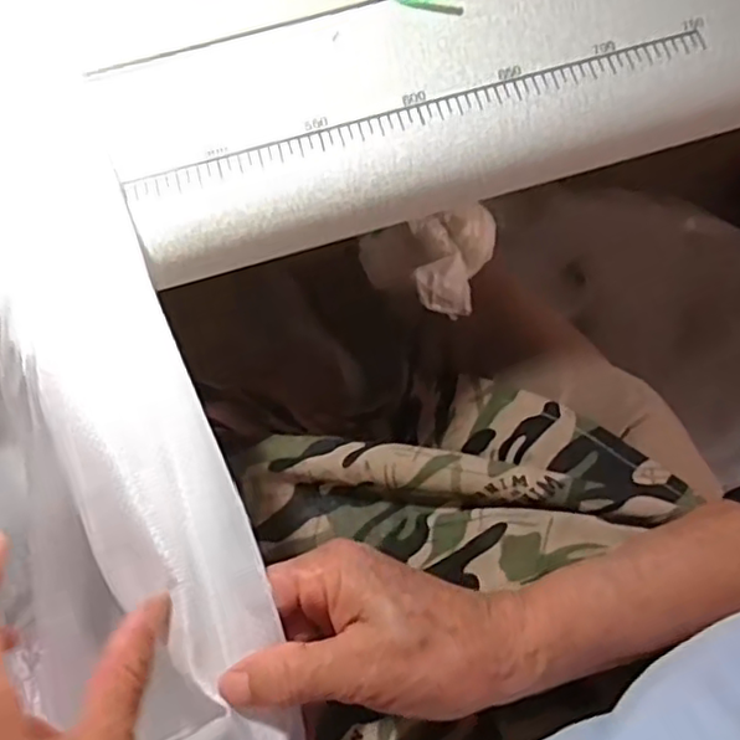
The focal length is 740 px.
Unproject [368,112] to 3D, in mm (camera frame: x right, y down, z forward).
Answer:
(-1, -126, 355)

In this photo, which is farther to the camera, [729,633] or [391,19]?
[391,19]

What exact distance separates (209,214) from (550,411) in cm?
26.2

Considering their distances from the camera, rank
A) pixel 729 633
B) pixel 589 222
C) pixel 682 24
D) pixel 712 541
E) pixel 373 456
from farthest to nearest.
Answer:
pixel 589 222, pixel 373 456, pixel 682 24, pixel 712 541, pixel 729 633

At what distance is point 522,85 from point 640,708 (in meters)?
0.28

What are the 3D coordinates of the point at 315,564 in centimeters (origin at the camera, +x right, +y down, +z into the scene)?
(-2.1, 7.7, 30.0)

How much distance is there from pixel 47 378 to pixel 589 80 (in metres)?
0.28

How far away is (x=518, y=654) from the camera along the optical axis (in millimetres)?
282

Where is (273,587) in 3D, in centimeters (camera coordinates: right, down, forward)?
(-3.7, 8.6, 30.2)

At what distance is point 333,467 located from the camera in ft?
1.56

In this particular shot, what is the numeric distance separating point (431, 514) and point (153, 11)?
12.92 inches

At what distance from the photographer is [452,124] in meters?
0.35

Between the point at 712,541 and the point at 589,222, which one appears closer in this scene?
the point at 712,541

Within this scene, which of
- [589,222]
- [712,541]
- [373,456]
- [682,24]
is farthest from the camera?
[589,222]

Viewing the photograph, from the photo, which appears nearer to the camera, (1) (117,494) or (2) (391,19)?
(1) (117,494)

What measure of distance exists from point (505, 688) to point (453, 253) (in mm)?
317

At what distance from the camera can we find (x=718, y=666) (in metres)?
0.26

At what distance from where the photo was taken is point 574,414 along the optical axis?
1.579 ft

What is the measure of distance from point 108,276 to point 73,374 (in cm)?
4.6

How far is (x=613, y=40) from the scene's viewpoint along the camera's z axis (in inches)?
13.94

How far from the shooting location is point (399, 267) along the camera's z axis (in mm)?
566

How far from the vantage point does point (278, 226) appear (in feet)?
1.17

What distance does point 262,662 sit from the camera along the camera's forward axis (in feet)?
0.94
